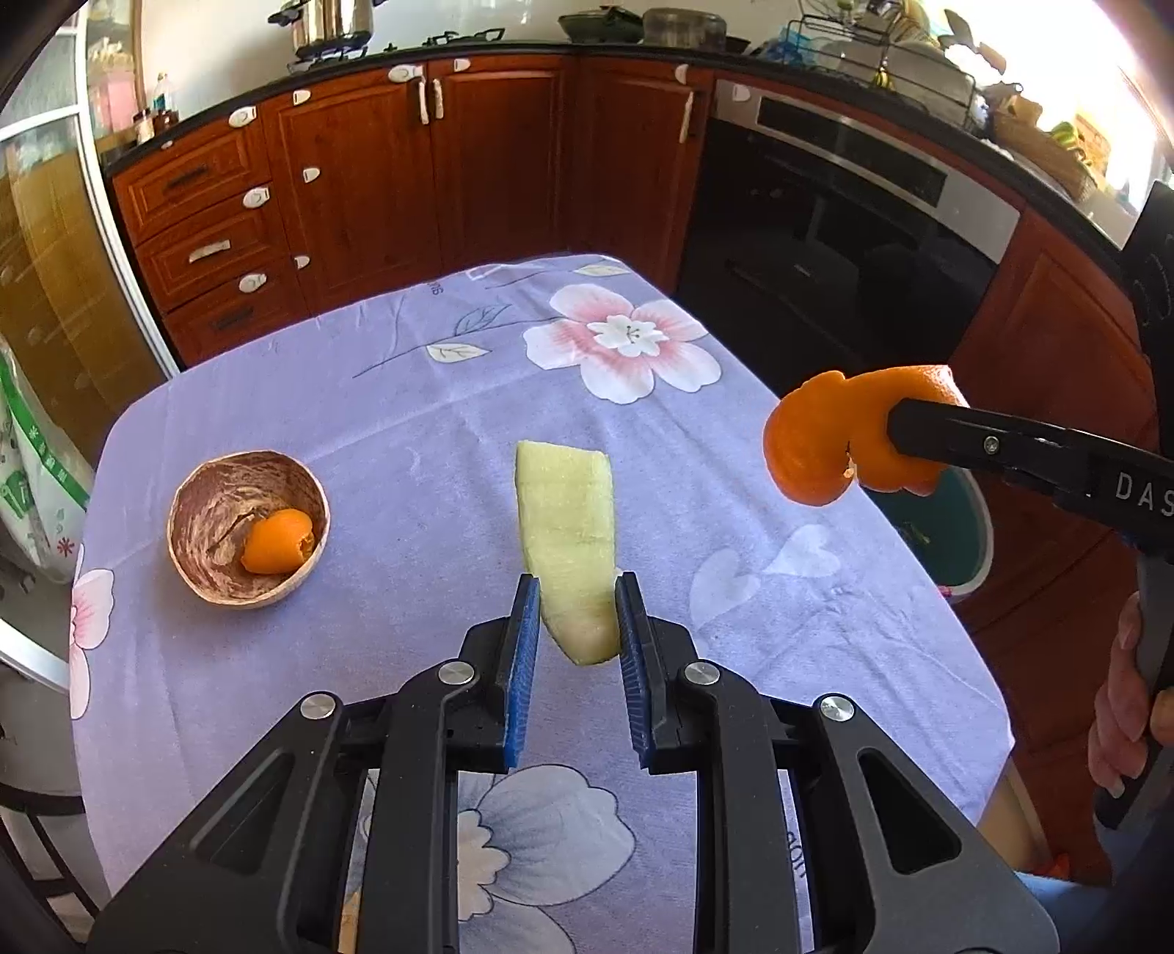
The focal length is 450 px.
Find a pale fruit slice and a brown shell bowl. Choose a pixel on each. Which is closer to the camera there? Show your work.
Pale fruit slice: pixel (564, 485), depth ≈ 15.2 cm
Brown shell bowl: pixel (234, 492), depth ≈ 21.8 cm
Compare the depths: 15.2 < 21.8
Answer: pale fruit slice
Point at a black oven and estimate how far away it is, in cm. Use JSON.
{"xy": [833, 246], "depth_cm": 57.2}
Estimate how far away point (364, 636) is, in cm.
19.8
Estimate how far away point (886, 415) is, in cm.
12.5
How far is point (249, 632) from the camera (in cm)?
18.9
